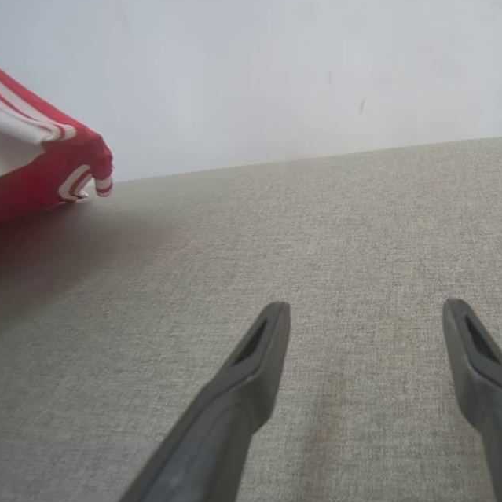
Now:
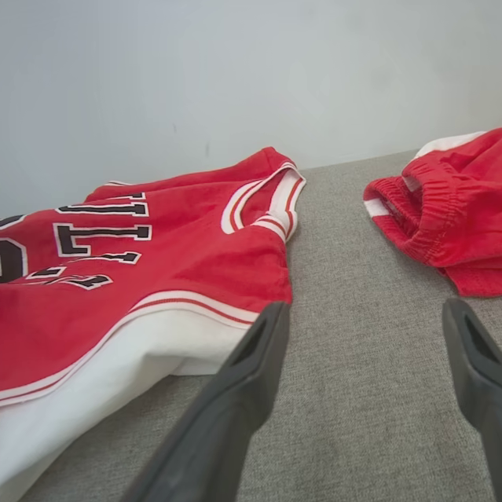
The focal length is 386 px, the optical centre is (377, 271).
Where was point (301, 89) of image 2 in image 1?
[484, 38]
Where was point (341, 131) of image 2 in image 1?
out of view
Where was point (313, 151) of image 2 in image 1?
[482, 116]
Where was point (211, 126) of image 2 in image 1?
[370, 79]
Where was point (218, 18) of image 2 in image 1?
out of view
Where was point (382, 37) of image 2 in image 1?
out of view
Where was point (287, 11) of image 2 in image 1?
out of view
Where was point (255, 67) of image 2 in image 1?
[434, 7]
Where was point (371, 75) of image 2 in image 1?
out of view
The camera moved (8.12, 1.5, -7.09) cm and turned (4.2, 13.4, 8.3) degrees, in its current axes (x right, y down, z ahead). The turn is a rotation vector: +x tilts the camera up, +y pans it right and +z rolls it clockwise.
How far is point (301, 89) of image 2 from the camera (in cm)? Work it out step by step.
Match in image 1: (484, 38)
Lens distortion: small
Without the rotation = (484, 38) rotated by (-4.2, -13.4, -8.3) degrees = (359, 75)
Shift in x = 359 - 301 = 58 px
Pixels from centre = 359 - 377 = -18 px
Depth = (focal length * move right - pixels from centre * move ahead) / shift = (386 * 8.12 - (-18) * (-7.09)) / 58 = (3134.32 - 127.62) / 58 = 3006.7 / 58 = 51.8 cm
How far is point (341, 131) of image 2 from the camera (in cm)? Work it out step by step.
Match in image 1: out of view, so can't triangulate
Estimated depth ≈ 54.7 cm
